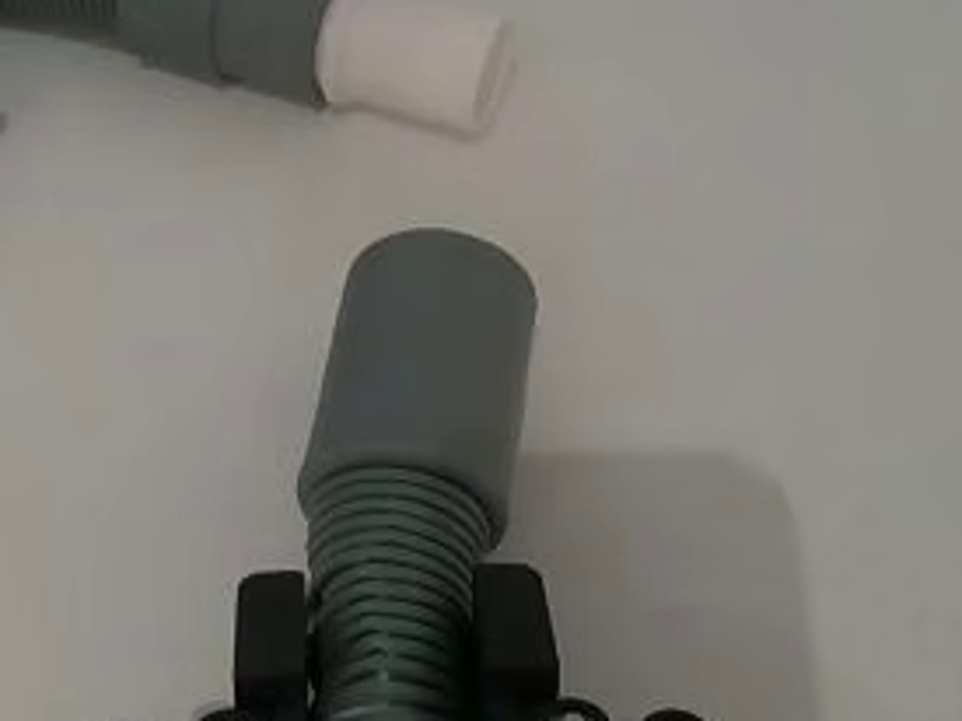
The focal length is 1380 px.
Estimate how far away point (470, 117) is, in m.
0.221
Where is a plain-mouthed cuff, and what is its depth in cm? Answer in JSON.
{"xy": [418, 372], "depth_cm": 17.5}
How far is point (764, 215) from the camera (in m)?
0.216
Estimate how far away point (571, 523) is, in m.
0.193
